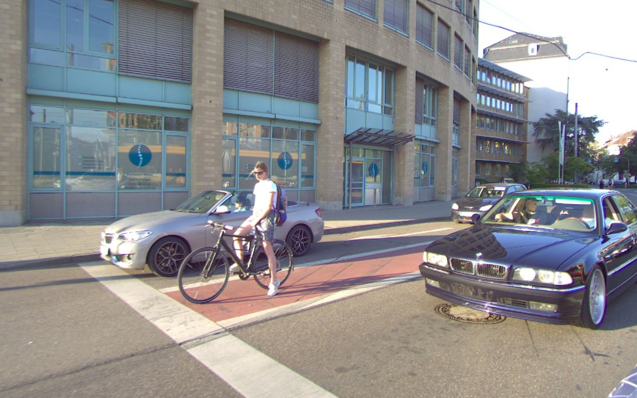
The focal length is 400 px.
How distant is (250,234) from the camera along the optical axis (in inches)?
213

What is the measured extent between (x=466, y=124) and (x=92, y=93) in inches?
970

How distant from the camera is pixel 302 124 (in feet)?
53.5

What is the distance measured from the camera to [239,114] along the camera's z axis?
47.7 ft

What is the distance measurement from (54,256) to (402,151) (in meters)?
16.1

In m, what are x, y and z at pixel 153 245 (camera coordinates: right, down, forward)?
(-2.60, 0.71, 6.31)

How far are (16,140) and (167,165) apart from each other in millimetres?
4113

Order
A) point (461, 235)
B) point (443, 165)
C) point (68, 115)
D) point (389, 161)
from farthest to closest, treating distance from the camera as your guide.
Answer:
point (443, 165) → point (389, 161) → point (68, 115) → point (461, 235)

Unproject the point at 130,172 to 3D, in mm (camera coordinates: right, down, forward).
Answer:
(-6004, -818, 12696)

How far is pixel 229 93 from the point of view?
14.3 meters

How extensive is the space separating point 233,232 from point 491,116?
5715 cm

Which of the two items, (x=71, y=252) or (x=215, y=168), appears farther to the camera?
(x=215, y=168)

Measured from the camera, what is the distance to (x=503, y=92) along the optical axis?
186 ft

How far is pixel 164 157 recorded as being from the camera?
1321 cm

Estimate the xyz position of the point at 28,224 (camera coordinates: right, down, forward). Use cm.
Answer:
(-769, 65, 1054)

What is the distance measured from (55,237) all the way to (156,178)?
4426 millimetres

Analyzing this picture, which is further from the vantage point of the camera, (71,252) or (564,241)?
(71,252)

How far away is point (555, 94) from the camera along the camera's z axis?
208ft

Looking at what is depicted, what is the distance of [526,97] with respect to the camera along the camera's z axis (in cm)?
6037

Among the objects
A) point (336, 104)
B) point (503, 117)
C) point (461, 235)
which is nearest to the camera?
point (461, 235)

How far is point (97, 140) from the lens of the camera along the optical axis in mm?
12151

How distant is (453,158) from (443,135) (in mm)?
1661

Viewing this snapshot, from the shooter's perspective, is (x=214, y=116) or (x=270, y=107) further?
(x=270, y=107)
